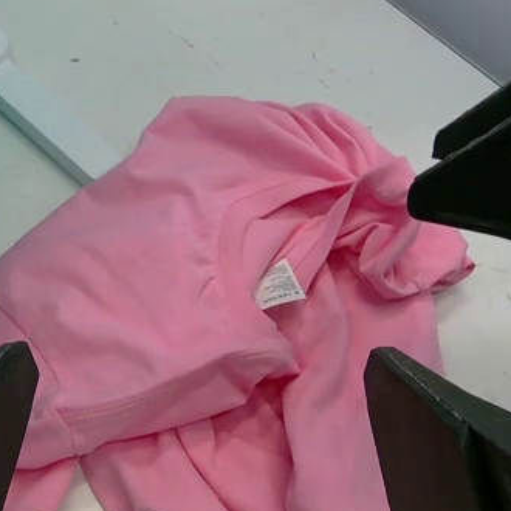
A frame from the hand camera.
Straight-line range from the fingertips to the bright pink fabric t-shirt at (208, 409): 0.18 m.
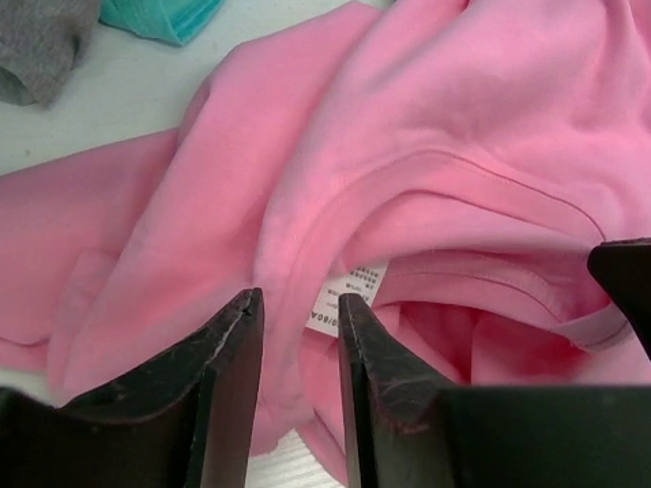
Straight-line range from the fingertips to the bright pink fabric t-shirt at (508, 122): 0.16 m.
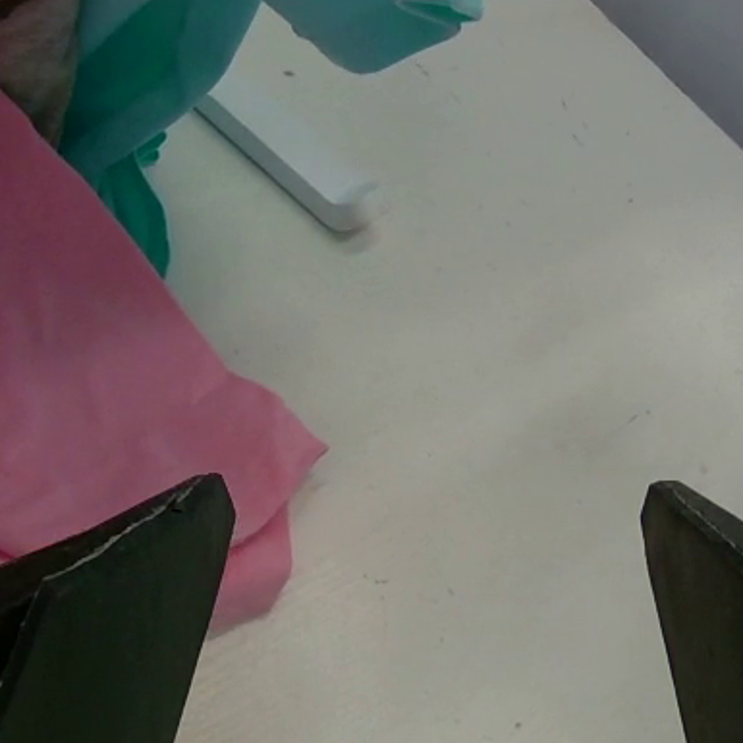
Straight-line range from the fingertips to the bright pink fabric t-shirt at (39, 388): 0.21 m.
